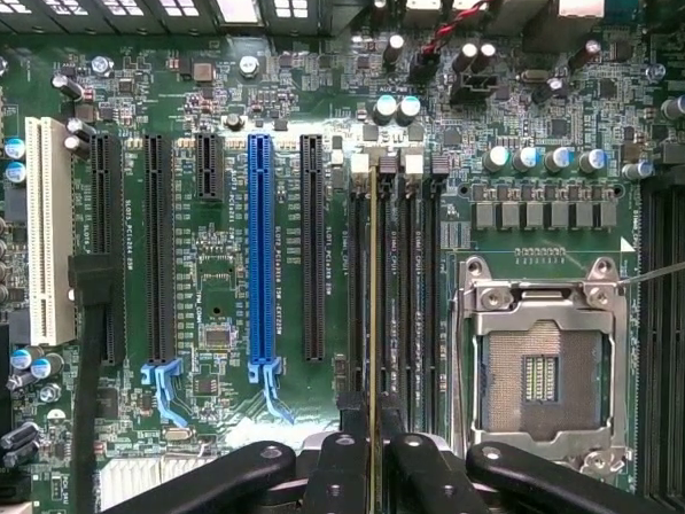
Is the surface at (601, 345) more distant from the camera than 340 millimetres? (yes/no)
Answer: No.
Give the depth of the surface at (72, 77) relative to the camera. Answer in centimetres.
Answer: About 18.4 centimetres from the camera.
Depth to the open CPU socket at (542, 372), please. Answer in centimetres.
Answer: Looks like 18.9 centimetres.
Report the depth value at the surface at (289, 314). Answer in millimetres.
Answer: Depth: 187 millimetres.
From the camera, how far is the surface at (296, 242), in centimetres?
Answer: That's 18.7 centimetres.
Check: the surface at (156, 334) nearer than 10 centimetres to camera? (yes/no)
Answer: No.
